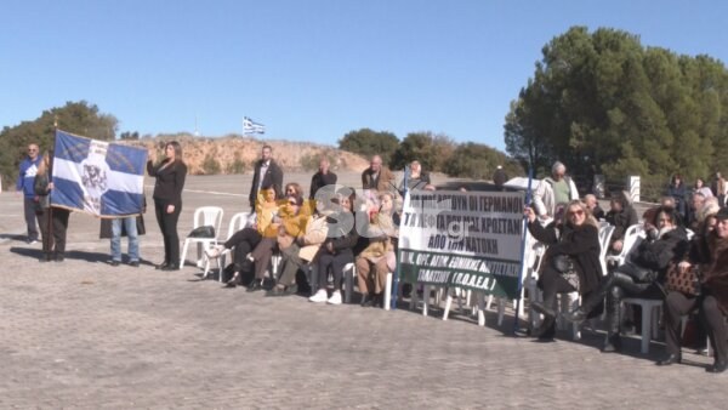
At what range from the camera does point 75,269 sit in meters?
14.7

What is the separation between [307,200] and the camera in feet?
43.5

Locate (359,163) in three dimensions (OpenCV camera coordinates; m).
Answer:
(-0.36, -3.50, 79.69)

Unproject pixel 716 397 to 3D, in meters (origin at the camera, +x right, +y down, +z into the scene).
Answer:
(2.68, 1.46, 7.24)

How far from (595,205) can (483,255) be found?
2622 millimetres

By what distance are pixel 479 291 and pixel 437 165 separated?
53362mm

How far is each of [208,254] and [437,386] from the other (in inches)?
267

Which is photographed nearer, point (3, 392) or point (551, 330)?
point (3, 392)

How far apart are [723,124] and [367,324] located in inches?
1490

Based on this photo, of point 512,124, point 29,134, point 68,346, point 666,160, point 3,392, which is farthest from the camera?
point 29,134

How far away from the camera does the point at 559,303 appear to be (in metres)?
10.3

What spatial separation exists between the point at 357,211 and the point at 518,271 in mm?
2643

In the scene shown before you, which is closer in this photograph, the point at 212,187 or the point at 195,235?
the point at 195,235

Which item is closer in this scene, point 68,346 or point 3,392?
point 3,392

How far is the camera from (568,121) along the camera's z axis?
47.5 metres

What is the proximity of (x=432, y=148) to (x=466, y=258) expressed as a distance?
54438 millimetres

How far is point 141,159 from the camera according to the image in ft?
50.5

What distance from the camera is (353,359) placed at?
8.44 metres

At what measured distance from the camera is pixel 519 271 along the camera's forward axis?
10203 mm

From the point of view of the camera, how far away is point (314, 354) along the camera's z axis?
28.4 feet

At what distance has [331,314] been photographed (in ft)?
36.2

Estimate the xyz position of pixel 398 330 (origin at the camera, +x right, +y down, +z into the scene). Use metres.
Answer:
(0.37, 1.33, 10.06)

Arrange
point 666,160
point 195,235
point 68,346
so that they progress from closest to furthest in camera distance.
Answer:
point 68,346, point 195,235, point 666,160
